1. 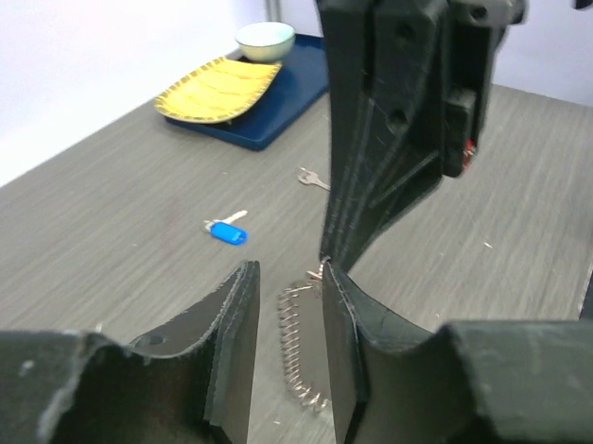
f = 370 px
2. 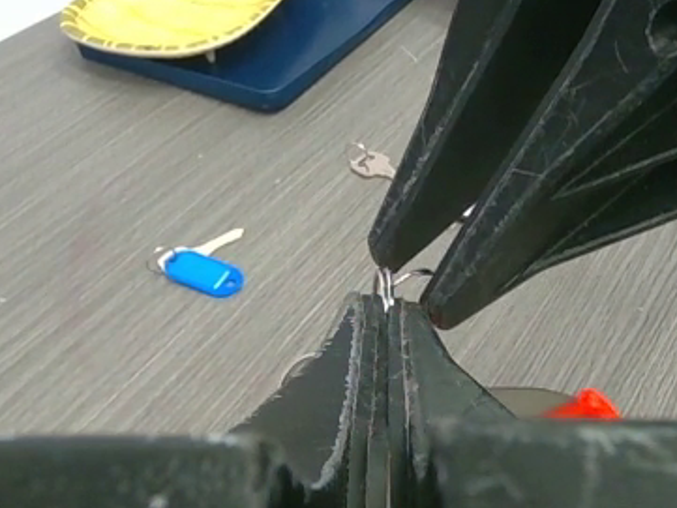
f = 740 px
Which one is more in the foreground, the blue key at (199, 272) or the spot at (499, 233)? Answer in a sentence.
Of the blue key at (199, 272) and the spot at (499, 233), nearest the camera position is the spot at (499, 233).
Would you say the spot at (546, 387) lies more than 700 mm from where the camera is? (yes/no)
No.
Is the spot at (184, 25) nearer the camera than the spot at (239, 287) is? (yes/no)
No.
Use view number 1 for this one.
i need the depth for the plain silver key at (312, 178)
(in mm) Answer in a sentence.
The camera's distance to the plain silver key at (312, 178) comes out to 497 mm.
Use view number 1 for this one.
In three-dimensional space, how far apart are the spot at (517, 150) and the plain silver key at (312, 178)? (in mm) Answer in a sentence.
Going straight from the spot at (517, 150) to the plain silver key at (312, 178) covers 287 mm.
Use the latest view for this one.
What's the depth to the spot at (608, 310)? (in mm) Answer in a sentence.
From the lens, the spot at (608, 310) is about 383 mm away.
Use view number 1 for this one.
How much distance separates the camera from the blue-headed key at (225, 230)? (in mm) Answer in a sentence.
Looking through the camera, the blue-headed key at (225, 230) is about 441 mm away.
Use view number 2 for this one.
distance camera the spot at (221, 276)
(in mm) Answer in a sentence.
The spot at (221, 276) has a depth from the camera of 422 mm.
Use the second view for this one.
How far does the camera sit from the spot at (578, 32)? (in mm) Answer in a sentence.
From the lens, the spot at (578, 32) is about 162 mm away.
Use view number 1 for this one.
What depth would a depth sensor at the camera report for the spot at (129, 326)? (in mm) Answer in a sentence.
By my estimate, the spot at (129, 326) is 369 mm from the camera.
